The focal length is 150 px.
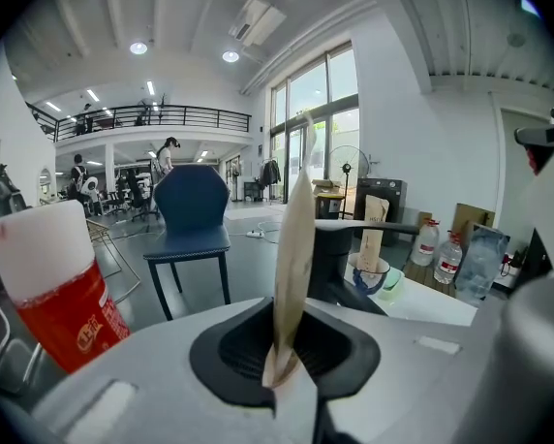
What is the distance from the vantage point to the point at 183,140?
435.0cm

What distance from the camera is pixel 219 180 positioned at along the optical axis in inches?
34.35

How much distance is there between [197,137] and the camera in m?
4.35

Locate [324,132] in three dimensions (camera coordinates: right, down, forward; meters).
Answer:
(1.194, -2.250, 3.240)

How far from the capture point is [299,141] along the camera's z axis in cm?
393.6

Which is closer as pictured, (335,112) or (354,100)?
(354,100)

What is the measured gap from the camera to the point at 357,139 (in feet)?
8.64

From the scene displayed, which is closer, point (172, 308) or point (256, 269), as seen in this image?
point (172, 308)

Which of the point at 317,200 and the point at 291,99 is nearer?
the point at 317,200

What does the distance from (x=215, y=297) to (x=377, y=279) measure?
3.072 feet

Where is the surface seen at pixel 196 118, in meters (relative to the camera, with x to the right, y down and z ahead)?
(-2.946, -3.799, 4.308)

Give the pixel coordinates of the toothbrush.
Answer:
(293, 226)

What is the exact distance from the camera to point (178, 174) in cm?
77.7

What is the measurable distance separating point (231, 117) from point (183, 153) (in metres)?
3.07

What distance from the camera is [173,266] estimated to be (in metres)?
0.79

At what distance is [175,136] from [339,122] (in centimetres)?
499.4

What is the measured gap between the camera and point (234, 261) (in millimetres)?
1289

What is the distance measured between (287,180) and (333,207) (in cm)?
250.1
